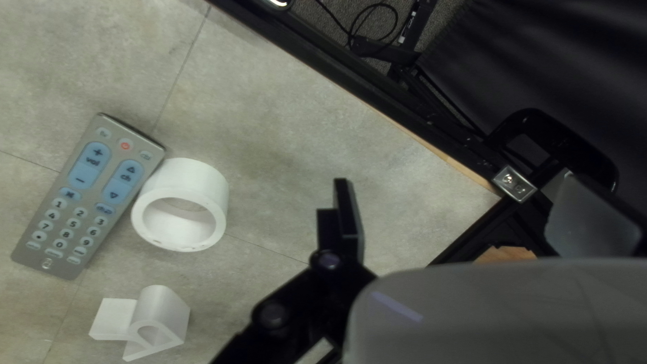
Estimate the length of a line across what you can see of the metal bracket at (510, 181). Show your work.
Physical size ≈ 3.4 cm
Edges: (498, 172), (529, 197)
Apparent size = sqrt((529 - 498)^2 + (197 - 172)^2) = 40 px
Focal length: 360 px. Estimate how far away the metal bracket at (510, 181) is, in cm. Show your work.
Depth = focal length * physical size / apparent size = 360 * 3.4 / 40 = 30.6 cm
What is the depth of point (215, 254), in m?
0.341
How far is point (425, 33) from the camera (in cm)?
110.8
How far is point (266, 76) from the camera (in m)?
0.247
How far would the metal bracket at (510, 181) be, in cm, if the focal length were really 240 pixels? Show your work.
Depth = focal length * physical size / apparent size = 240 * 3.4 / 40 = 20.4 cm
